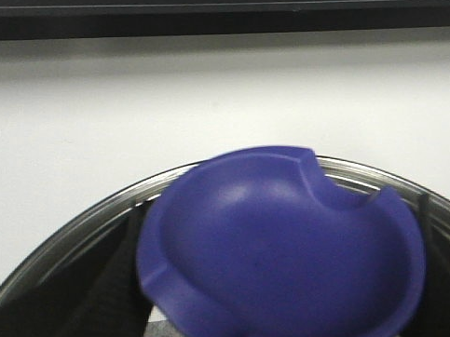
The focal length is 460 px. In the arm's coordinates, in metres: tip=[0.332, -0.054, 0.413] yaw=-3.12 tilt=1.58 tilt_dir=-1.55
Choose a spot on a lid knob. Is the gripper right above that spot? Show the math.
Lid knob: at (278, 257)
Where the gripper would land: (276, 233)
Gap right in the image ≈ 0.000 m
Gap up in the image ≈ -0.013 m
Image right, in the arm's axes = (cos(yaw), sin(yaw)) = (cos(-3.12), sin(-3.12)) = (-1.000, -0.022)
Image up, in the arm's axes = (-sin(yaw), cos(yaw)) = (0.022, -1.000)
Move = gap right * image right + gap up * image up = 0.000 * (-1.000, -0.022) + (-0.013) * (0.022, -1.000) = (0.000, 0.013) m
Goal = tip + move = (0.332, -0.054) + (0.000, 0.013) = (0.332, -0.041) m
Distance to move = sqrt(0.000^2 + 0.013^2) = 0.013 m
Lined up (within 0.02 m)? 0.013 < 0.02, so yes
